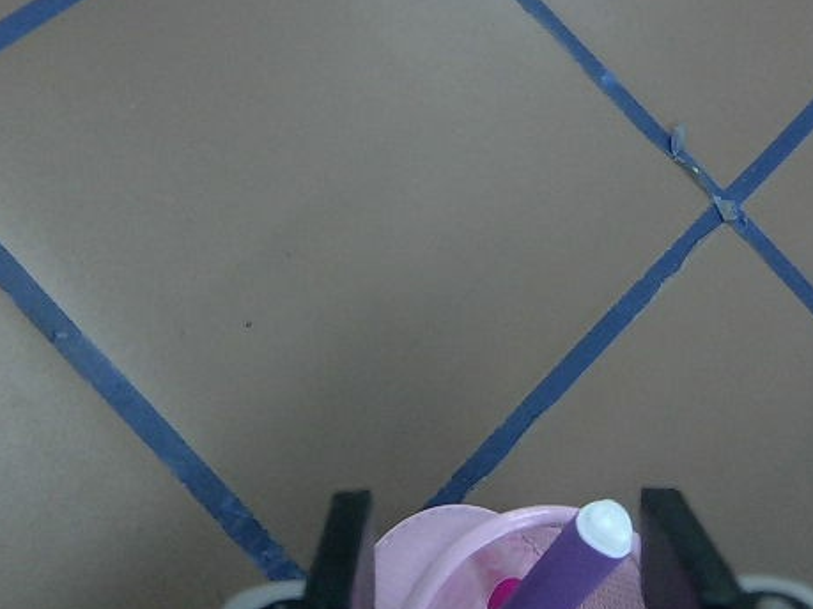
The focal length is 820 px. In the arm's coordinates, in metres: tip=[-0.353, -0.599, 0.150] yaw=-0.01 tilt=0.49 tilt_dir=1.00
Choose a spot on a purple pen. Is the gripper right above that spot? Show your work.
Purple pen: pixel (597, 537)
Going straight down, the gripper lands at: (368, 515)
Error right in the image ≈ 0.036 m
Error up in the image ≈ -0.004 m
Image right, in the arm's axes = (cos(yaw), sin(yaw)) = (cos(-0.01), sin(-0.01)) = (1.000, -0.010)
Image up, in the arm's axes = (-sin(yaw), cos(yaw)) = (0.010, 1.000)
Move = error right × image right + error up × image up = 0.036 × (1.000, -0.010) + (-0.004) × (0.010, 1.000) = (0.036, -0.004) m
New position = tip + move = (-0.353, -0.599) + (0.036, -0.004) = (-0.317, -0.603) m
Length of the move = √(0.036² + (-0.004)²) = 0.036 m
Lined up (within 0.02 m)? 0.036 ≥ 0.02, so no
